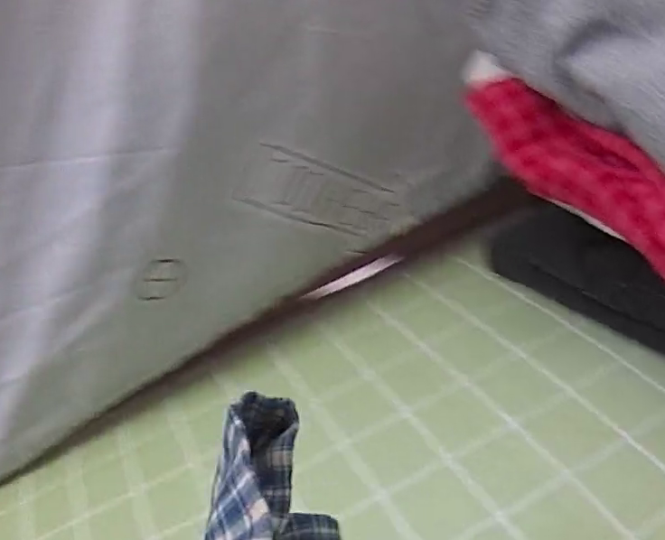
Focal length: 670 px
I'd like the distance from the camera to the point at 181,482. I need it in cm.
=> 35.3 centimetres
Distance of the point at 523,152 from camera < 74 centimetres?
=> Yes
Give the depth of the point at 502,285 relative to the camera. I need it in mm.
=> 437 millimetres
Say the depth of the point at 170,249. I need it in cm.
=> 38.9 centimetres
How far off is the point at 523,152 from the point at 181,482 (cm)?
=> 26.1 centimetres
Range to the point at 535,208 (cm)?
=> 40.9 centimetres
